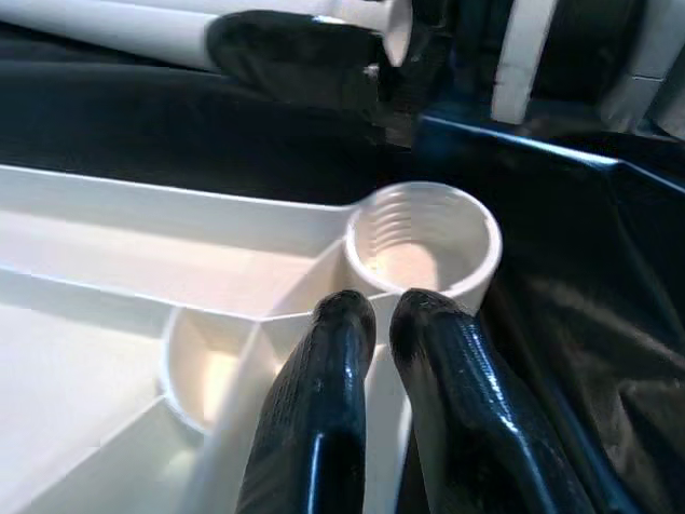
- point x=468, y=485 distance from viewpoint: 6.0 cm
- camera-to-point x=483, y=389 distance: 6.2 cm
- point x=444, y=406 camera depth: 6.4 cm
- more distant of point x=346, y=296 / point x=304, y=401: Point x=346, y=296
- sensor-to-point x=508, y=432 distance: 5.7 cm
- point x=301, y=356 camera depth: 7.3 cm
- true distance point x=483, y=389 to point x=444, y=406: 0.6 cm
